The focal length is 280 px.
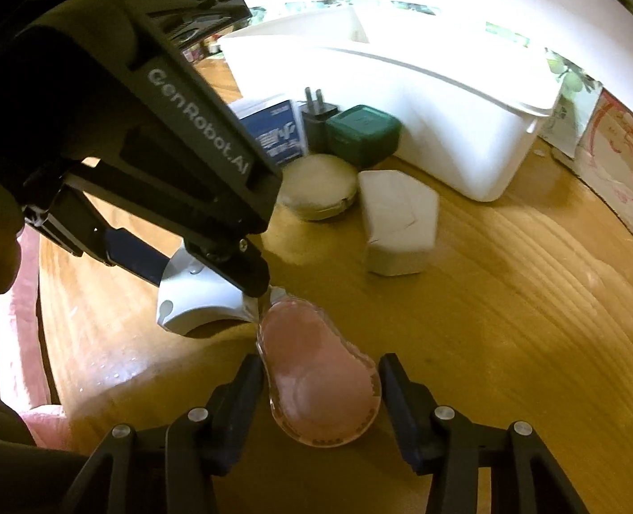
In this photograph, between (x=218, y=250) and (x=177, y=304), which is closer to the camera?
(x=218, y=250)

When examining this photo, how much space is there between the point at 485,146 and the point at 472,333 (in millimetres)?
104

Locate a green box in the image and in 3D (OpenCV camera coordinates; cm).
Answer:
(362, 133), at (2.7, -7.4, 15.3)

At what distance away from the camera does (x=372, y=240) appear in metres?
0.132

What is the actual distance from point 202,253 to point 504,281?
162 mm

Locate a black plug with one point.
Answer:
(318, 117)

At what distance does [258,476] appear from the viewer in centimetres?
10.2

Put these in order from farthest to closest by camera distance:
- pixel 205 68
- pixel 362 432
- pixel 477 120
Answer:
pixel 205 68, pixel 477 120, pixel 362 432

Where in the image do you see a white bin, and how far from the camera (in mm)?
(429, 120), 143 mm

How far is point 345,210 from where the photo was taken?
177mm

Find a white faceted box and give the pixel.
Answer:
(396, 221)

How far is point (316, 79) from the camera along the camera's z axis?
0.183 meters

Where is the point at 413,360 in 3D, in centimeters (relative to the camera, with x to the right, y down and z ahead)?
(4.9, 5.1, 12.5)

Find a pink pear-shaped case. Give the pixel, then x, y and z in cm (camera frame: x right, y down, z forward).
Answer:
[318, 375], at (0.1, 4.5, 9.9)

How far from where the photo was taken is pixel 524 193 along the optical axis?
17.3 centimetres

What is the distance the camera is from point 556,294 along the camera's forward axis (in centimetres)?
12.9

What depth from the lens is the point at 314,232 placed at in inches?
6.74

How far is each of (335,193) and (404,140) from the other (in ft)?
0.216

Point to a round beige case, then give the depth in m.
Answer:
(318, 187), 0.167 m

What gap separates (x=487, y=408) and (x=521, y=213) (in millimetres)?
142

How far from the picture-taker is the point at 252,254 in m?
0.108

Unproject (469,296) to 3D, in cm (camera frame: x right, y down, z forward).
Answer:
(8.7, 2.0, 13.8)

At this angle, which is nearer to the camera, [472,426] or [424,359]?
[472,426]
